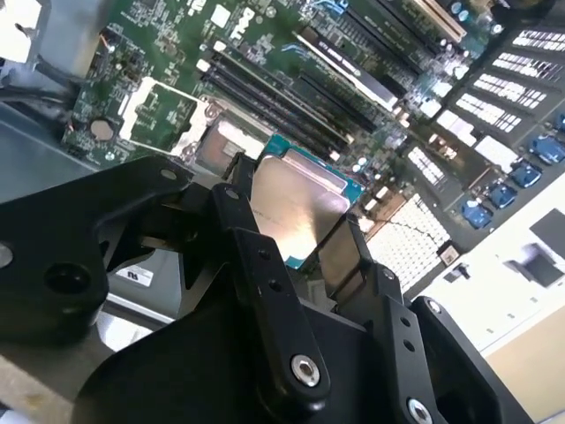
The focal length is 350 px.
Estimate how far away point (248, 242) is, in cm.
8.7
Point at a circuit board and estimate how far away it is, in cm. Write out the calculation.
Position in the image: (230, 74)
Endpoints: (83, 86), (431, 86)
Span in the image = 431 - 83 = 348 px
Physical span ~ 31.9 cm
Distance from the camera = focal length * physical span / span in the image = 350 * 31.9 / 348 = 32.1 cm
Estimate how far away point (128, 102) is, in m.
0.287
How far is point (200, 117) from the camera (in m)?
0.322
